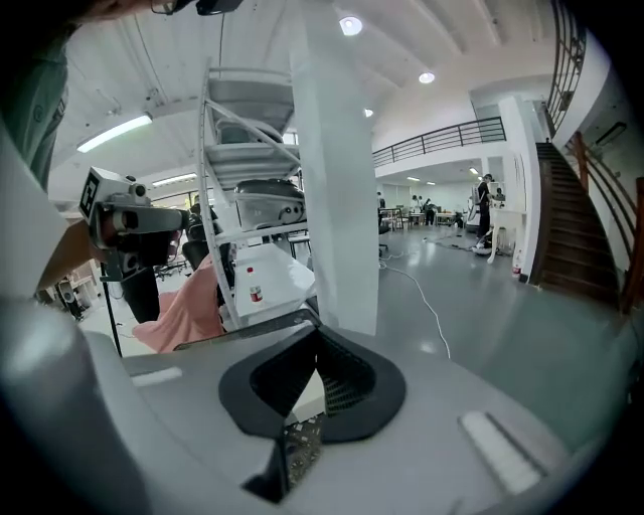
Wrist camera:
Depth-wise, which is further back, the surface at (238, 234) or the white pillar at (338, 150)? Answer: the surface at (238, 234)
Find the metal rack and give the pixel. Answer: (252, 158)
